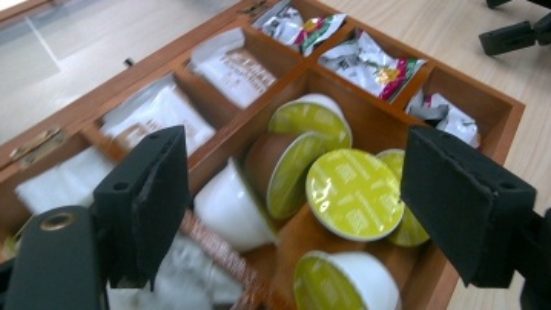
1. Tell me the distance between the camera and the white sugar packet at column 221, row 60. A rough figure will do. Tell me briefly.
0.23 meters.
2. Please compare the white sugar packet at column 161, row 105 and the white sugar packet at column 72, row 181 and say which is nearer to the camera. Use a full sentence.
The white sugar packet at column 72, row 181 is nearer the lens.
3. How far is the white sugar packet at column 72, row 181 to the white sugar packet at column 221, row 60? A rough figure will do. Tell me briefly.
I get 0.12 meters.
